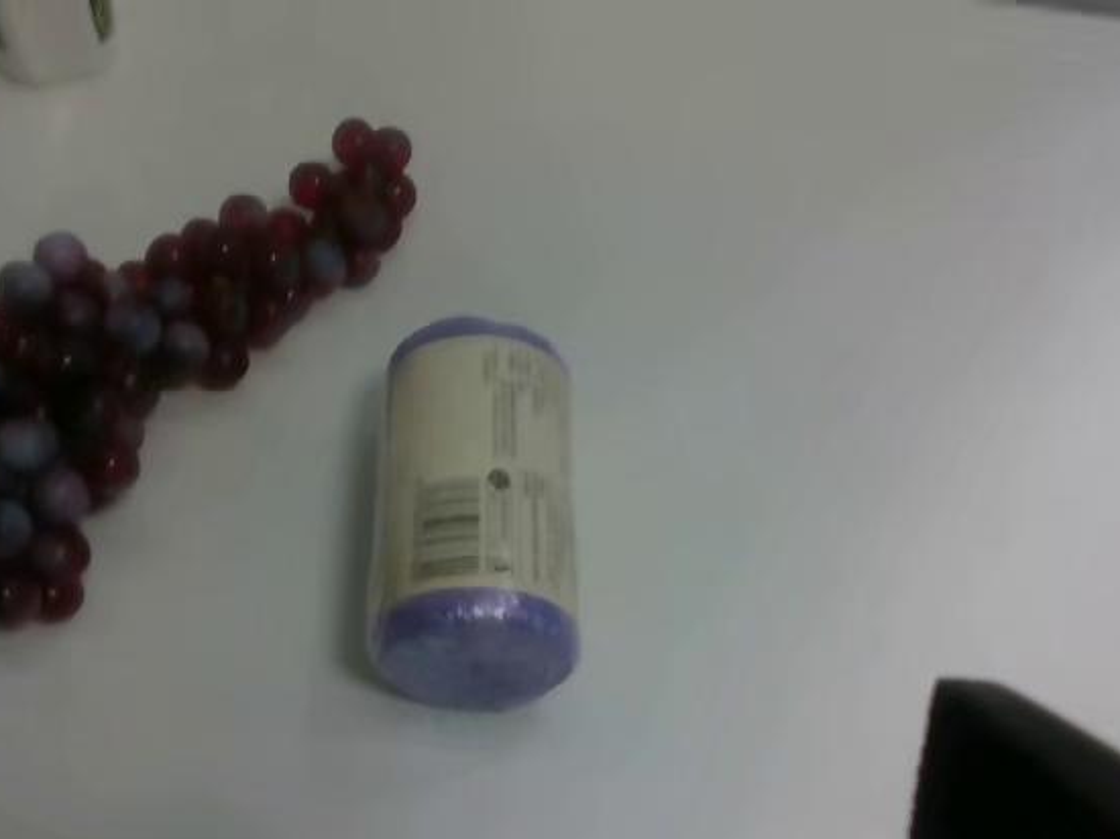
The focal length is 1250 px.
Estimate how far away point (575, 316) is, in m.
0.48
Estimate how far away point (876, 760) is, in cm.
38.2
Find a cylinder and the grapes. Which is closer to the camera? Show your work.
Cylinder: pixel (471, 512), depth ≈ 36.0 cm
Grapes: pixel (88, 406), depth ≈ 39.8 cm
Comparison: 36.0 < 39.8
Closer: cylinder
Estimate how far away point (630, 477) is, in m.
0.44
